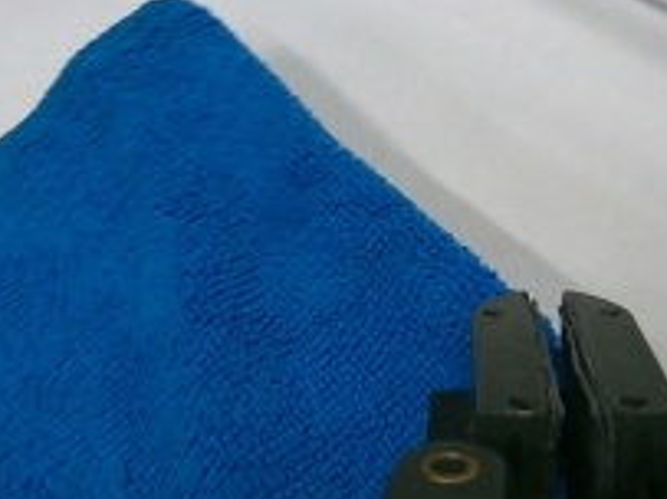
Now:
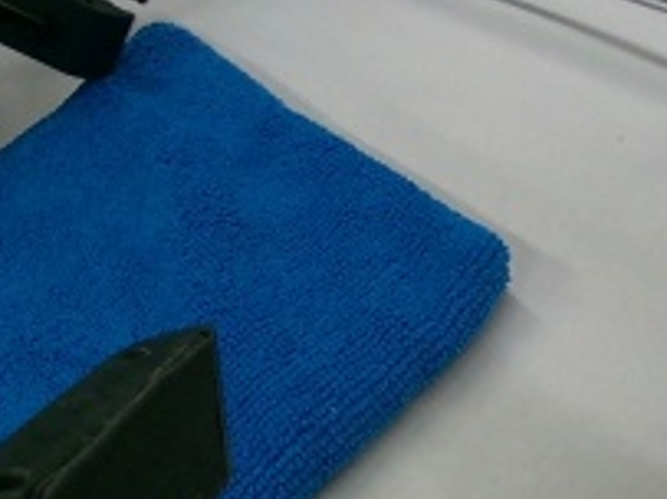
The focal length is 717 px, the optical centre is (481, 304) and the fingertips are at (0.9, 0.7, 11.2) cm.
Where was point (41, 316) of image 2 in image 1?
[12, 422]
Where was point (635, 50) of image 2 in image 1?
out of view
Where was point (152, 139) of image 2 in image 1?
[153, 173]
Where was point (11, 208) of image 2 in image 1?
out of view
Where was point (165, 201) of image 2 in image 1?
[167, 276]
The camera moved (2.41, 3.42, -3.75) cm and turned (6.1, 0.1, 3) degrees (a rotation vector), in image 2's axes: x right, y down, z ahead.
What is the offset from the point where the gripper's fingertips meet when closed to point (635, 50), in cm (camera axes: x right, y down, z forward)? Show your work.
In image 1: out of view, so can't triangulate
Depth ≈ 20.7 cm
Right of the camera = (x − centre x) × depth / focal length = (635 − 481) × 20.7 / 717 = 4.4 cm
Down from the camera = (y − centre y) × depth / focal length = (50 − 304) × 20.7 / 717 = -7.3 cm
Offset = (right, down, depth) − fingertips = (4.4, -7.3, 20.7) − (0.9, 0.7, 11.2) = (3.5, -8.0, 9.5) cm
Between the fingers? no
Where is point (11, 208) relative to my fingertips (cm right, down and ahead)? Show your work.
In image 1: out of view, so can't triangulate
Depth ≈ 19.5 cm
Right of the camera = (x − centre x) × depth / focal length = (11 − 481) × 19.5 / 717 = -12.8 cm
Down from the camera = (y − centre y) × depth / focal length = (208 − 304) × 19.5 / 717 = -2.6 cm
Offset = (right, down, depth) − fingertips = (-12.8, -2.6, 19.5) − (0.9, 0.7, 11.2) = (-13.7, -3.3, 8.3) cm
Between the fingers? no
